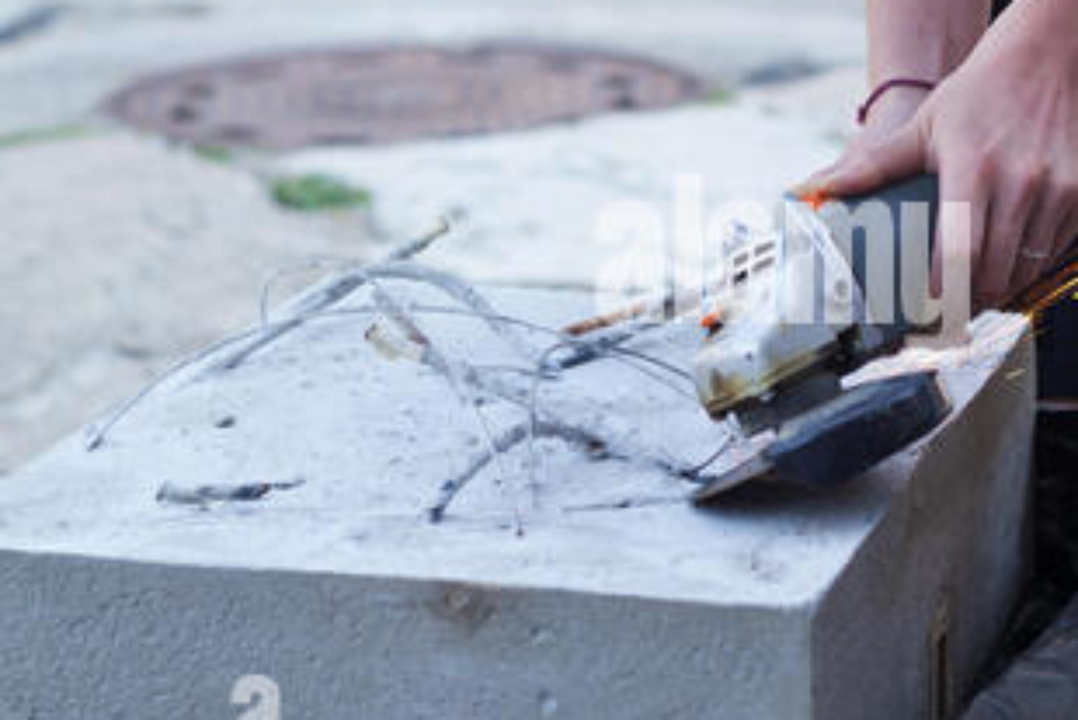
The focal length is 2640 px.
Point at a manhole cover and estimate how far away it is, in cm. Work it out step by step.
Position in the image: (391, 95)
Edges: (113, 109), (697, 81)
Apparent span = √((697 − 113)² + (109 − 81)²) = 585 px
Real span ≈ 70.2 cm
Depth = focal length × real span / apparent span = 2640 × 70.2 / 585 = 316.8 cm
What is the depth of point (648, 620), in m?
1.176
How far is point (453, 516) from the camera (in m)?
1.268
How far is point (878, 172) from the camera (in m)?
1.287
